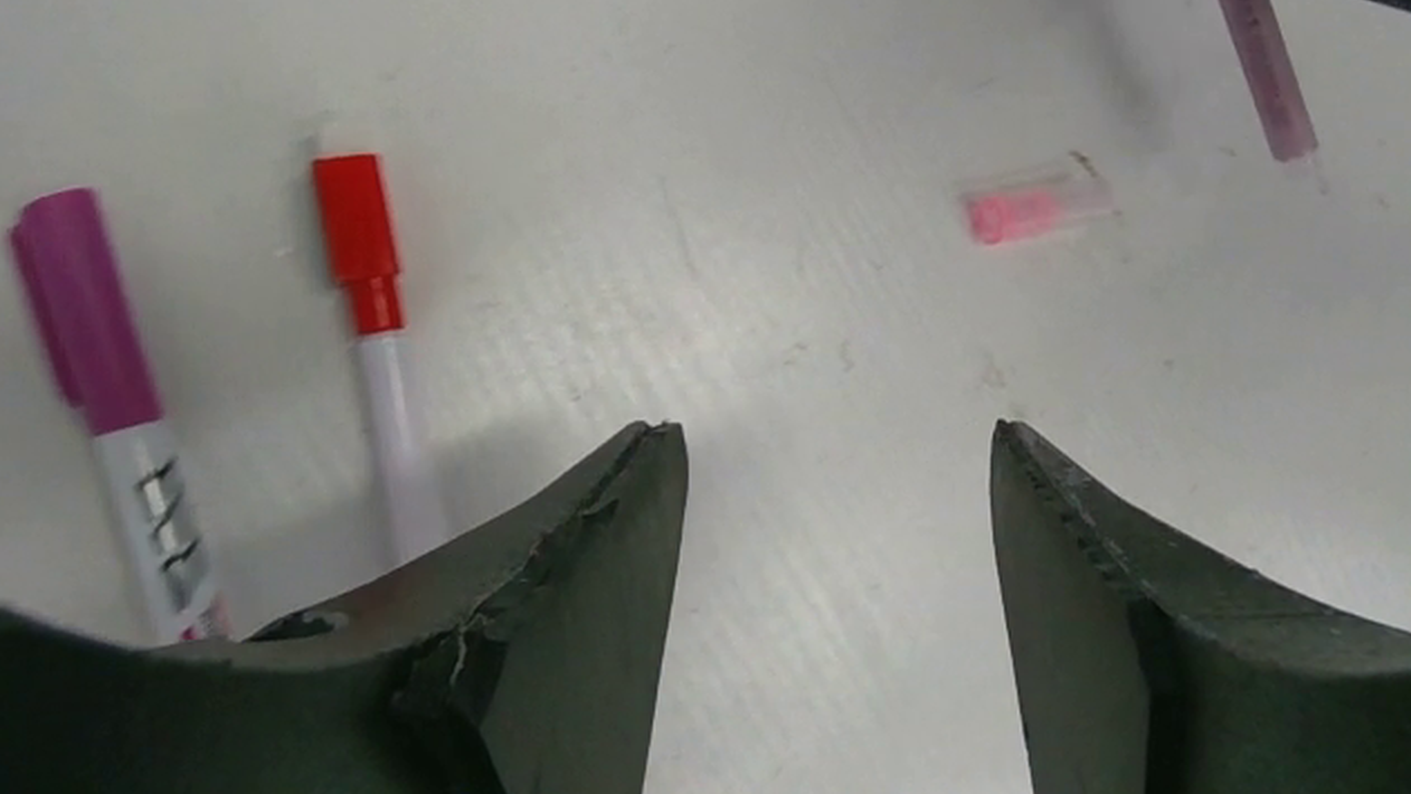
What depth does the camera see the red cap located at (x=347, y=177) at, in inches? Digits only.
7.1
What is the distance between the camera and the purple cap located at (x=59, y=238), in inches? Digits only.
6.4
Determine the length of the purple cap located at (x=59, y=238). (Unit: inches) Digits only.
1.6
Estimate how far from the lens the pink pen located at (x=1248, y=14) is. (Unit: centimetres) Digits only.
23.9
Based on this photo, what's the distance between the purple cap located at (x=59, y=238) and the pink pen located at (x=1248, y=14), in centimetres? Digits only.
25.3
